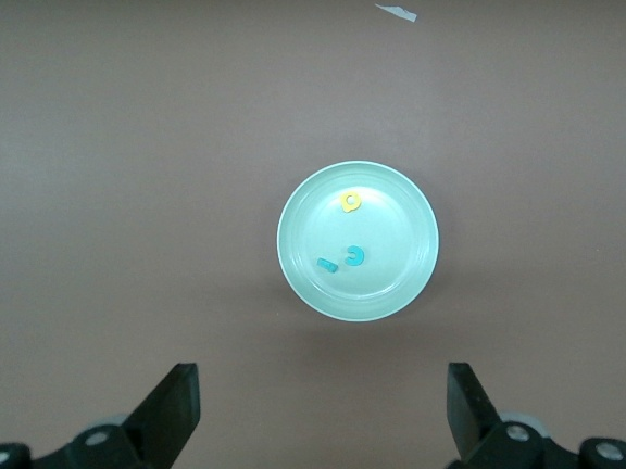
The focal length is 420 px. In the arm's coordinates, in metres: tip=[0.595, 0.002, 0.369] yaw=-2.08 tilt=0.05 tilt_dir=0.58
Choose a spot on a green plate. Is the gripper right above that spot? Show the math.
Green plate: at (359, 238)
Spot straight below the gripper: (358, 243)
Gap right in the image ≈ 0.002 m
Gap up in the image ≈ 0.007 m
Image right, in the arm's axes = (cos(yaw), sin(yaw)) = (cos(-2.08), sin(-2.08)) = (-0.487, -0.873)
Image up, in the arm's axes = (-sin(yaw), cos(yaw)) = (0.873, -0.487)
Move = gap right · image right + gap up · image up = 0.002 · (-0.487, -0.873) + 0.007 · (0.873, -0.487) = (0.005, -0.005) m
Target = tip + move = (0.595, 0.002) + (0.005, -0.005) = (0.600, -0.003) m
Length of the move = √(0.005² + (-0.005)²) = 0.007 m
Lined up (within 0.02 m)? 0.007 < 0.02, so yes
